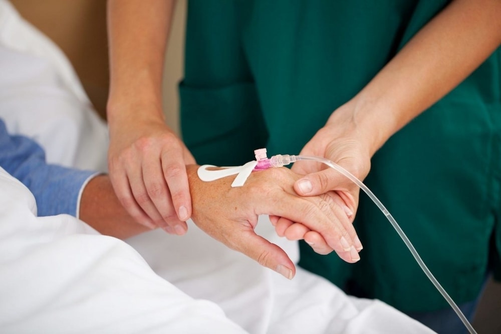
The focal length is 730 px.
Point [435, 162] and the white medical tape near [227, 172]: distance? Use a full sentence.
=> The estimated distance from the white medical tape near [227, 172] to point [435, 162] is 0.25 m.
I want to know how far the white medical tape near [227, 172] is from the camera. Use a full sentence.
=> The white medical tape near [227, 172] has a depth from the camera of 0.71 m.
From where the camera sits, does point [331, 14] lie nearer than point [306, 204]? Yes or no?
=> no
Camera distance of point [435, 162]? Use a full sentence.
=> The distance between the lens and point [435, 162] is 0.81 m.
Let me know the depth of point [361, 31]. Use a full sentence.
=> Looking through the camera, point [361, 31] is about 0.79 m away.
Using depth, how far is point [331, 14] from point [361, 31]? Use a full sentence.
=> Taking depth into account, point [331, 14] and point [361, 31] are 0.04 m apart.
